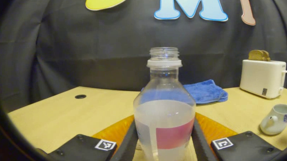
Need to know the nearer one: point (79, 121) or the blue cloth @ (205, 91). point (79, 121)
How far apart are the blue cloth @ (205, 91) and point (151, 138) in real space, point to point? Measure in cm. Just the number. 40.0
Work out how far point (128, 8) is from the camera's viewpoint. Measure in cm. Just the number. 45.6
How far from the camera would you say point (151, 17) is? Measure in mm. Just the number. 450
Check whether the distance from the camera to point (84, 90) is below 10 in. no
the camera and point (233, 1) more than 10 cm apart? yes
